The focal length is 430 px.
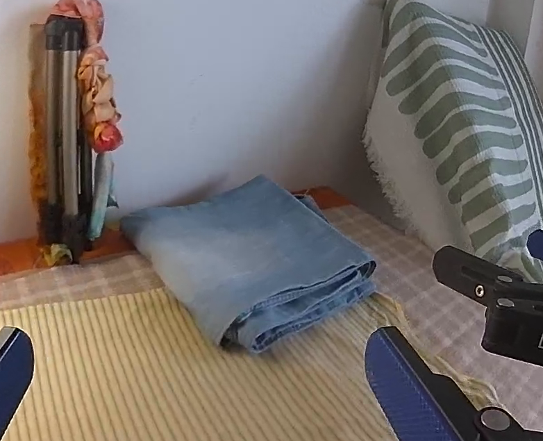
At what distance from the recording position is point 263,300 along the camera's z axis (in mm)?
459

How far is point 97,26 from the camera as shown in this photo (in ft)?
1.415

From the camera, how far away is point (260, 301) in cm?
45.5

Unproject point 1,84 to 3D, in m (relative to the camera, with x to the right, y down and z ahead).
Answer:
(-0.320, -0.166, 0.424)

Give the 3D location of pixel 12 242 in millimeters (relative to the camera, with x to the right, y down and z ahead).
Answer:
(-363, 33, 528)

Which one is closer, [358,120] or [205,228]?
[205,228]

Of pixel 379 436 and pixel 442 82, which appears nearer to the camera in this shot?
pixel 379 436

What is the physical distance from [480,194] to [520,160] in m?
0.262

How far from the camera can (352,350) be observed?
47.8cm

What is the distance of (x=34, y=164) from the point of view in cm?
48.7

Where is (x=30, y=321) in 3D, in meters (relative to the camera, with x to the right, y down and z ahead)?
(-0.262, 0.116, 0.411)

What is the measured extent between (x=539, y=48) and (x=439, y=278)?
4.115 feet

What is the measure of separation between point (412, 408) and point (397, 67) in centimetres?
75.0

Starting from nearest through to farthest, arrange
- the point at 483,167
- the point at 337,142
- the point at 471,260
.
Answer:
the point at 471,260, the point at 483,167, the point at 337,142

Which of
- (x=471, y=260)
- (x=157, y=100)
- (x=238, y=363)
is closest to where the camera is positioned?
(x=471, y=260)

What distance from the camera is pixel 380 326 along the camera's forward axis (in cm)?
53.1

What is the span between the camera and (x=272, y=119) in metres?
0.730

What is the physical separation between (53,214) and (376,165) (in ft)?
1.882

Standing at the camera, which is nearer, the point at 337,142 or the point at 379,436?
the point at 379,436

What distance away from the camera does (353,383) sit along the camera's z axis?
43.5cm

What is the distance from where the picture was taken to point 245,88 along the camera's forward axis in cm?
66.4

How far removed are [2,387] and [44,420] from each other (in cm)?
30.6

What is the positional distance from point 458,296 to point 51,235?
0.603 meters
